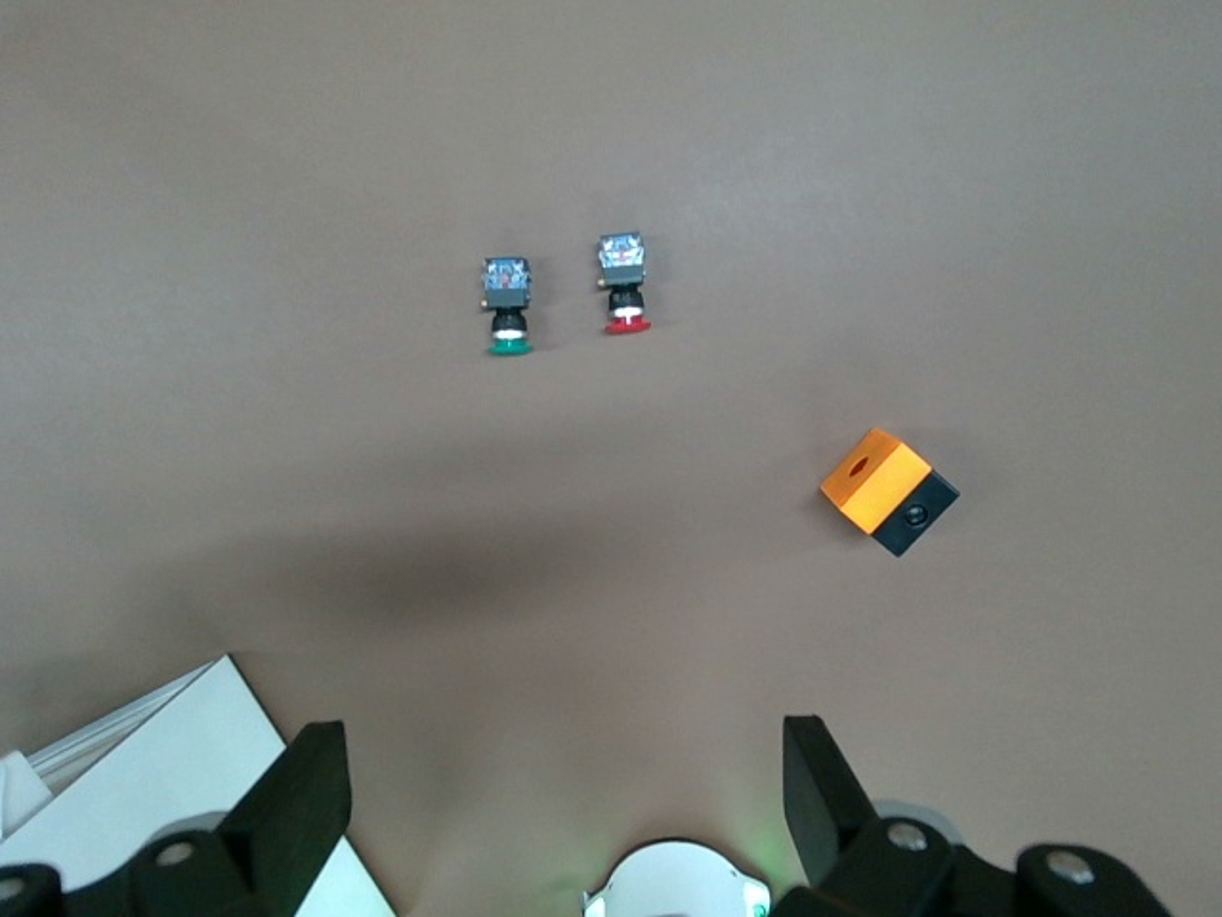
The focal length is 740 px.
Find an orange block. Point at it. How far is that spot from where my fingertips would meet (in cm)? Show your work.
Where the fingertips would meet: at (566, 730), depth ≈ 16.4 cm
Orange block: at (881, 472), depth ≈ 58.3 cm
Ahead = object depth - fingertip depth = 58.3 - 16.4 = 41.9 cm
Right of the fingertips ≈ 22.1 cm
Down from the fingertips ≈ -5.1 cm
Straight-line distance = √(ahead² + right² + down²) = √(41.9² + 22.1² + (-5.1)²) = 47.6 cm
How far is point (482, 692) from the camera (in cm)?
72.2
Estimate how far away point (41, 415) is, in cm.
68.1
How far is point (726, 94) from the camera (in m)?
0.59
